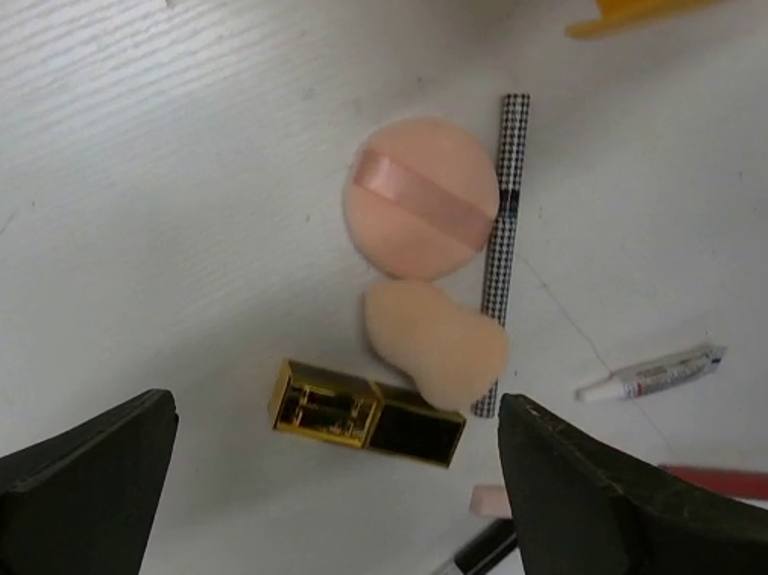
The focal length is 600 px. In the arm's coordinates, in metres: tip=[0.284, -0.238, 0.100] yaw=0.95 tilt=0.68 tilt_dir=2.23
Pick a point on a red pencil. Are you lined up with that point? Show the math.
Red pencil: pixel (745, 483)
Spot straight below the gripper: (292, 329)
Gap right in the picture ≈ 0.223 m
Gap up in the picture ≈ -0.089 m
Picture right, in the arm's axes = (cos(yaw), sin(yaw)) = (cos(0.95), sin(0.95)) = (0.582, 0.813)
Picture up, in the arm's axes = (-sin(yaw), cos(yaw)) = (-0.813, 0.582)
Move = gap right × picture right + gap up × picture up = 0.223 × (0.582, 0.813) + (-0.089) × (-0.813, 0.582) = (0.202, 0.130) m
New position = tip + move = (0.284, -0.238) + (0.202, 0.130) = (0.486, -0.108) m
Distance to move = √(0.202² + 0.130²) = 0.240 m
Lined up (within 0.02 m)? 0.240 ≥ 0.02, so no
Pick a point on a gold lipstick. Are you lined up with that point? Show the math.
Gold lipstick: pixel (366, 414)
Spot straight below the gripper: (292, 329)
Gap right in the picture ≈ 0.025 m
Gap up in the picture ≈ -0.030 m
Picture right, in the arm's axes = (cos(yaw), sin(yaw)) = (cos(0.95), sin(0.95)) = (0.582, 0.813)
Picture up, in the arm's axes = (-sin(yaw), cos(yaw)) = (-0.813, 0.582)
Move = gap right × picture right + gap up × picture up = 0.025 × (0.582, 0.813) + (-0.030) × (-0.813, 0.582) = (0.039, 0.003) m
New position = tip + move = (0.284, -0.238) + (0.039, 0.003) = (0.323, -0.235) m
Distance to move = √(0.039² + 0.003²) = 0.039 m
Lined up (within 0.02 m)? 0.039 ≥ 0.02, so no
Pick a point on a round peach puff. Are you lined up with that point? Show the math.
Round peach puff: pixel (422, 208)
Spot straight below the gripper: (292, 329)
Gap right in the picture ≈ 0.047 m
Gap up in the picture ≈ 0.046 m
Picture right, in the arm's axes = (cos(yaw), sin(yaw)) = (cos(0.95), sin(0.95)) = (0.582, 0.813)
Picture up, in the arm's axes = (-sin(yaw), cos(yaw)) = (-0.813, 0.582)
Move = gap right × picture right + gap up × picture up = 0.047 × (0.582, 0.813) + 0.046 × (-0.813, 0.582) = (-0.010, 0.065) m
New position = tip + move = (0.284, -0.238) + (-0.010, 0.065) = (0.274, -0.173) m
Distance to move = √((-0.010)² + 0.065²) = 0.066 m
Lined up (within 0.02 m)? 0.066 ≥ 0.02, so no
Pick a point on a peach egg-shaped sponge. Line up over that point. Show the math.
Peach egg-shaped sponge: pixel (436, 343)
Spot straight below the gripper: (292, 329)
Gap right in the picture ≈ 0.049 m
Gap up in the picture ≈ -0.002 m
Picture right, in the arm's axes = (cos(yaw), sin(yaw)) = (cos(0.95), sin(0.95)) = (0.582, 0.813)
Picture up, in the arm's axes = (-sin(yaw), cos(yaw)) = (-0.813, 0.582)
Move = gap right × picture right + gap up × picture up = 0.049 × (0.582, 0.813) + (-0.002) × (-0.813, 0.582) = (0.030, 0.039) m
New position = tip + move = (0.284, -0.238) + (0.030, 0.039) = (0.314, -0.199) m
Distance to move = √(0.030² + 0.039²) = 0.049 m
Lined up before moving (within 0.02 m)? 0.049 ≥ 0.02, so no
